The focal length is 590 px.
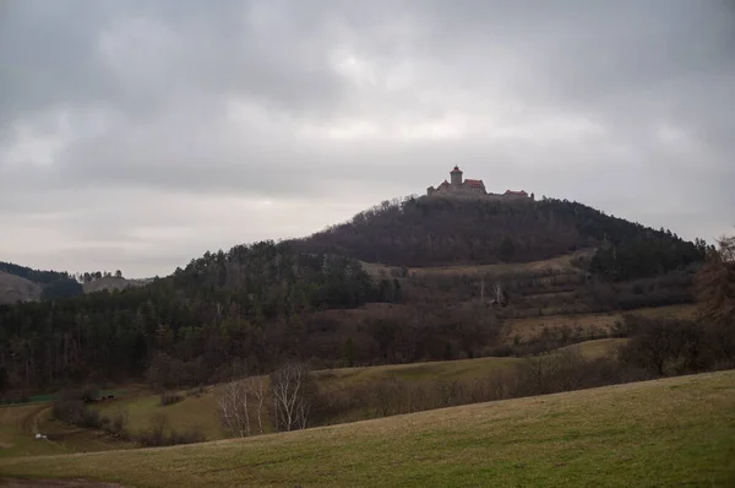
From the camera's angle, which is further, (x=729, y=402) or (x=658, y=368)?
(x=658, y=368)

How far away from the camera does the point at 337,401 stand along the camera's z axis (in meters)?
67.2

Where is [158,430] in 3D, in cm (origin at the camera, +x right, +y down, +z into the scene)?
(-2212, 1979, 6275)

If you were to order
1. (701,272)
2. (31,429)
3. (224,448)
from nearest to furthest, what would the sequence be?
(224,448) → (701,272) → (31,429)

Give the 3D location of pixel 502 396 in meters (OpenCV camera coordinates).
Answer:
(12.93, 14.57, 56.59)

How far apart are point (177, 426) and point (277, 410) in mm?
19858

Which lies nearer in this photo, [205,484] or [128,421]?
[205,484]

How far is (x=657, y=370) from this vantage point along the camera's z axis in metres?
59.5

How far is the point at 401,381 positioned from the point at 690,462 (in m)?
59.9

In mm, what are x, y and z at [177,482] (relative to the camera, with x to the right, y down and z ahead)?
(-8294, 10375, 25797)

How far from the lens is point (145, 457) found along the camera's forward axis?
108 feet

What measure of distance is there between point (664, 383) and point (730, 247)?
2921cm

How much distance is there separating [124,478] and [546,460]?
1895 centimetres

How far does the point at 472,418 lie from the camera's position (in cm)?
3172

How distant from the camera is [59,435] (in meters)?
70.4

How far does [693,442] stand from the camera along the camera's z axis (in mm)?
19516

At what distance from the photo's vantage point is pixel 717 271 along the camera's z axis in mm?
54062

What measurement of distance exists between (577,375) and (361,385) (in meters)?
30.1

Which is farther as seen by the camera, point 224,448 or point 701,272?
point 701,272

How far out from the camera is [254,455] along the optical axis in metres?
29.6

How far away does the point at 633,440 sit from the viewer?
21672 mm

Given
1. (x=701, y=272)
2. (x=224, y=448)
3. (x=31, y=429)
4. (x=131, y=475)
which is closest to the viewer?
(x=131, y=475)

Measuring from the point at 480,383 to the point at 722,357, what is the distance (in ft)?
77.8
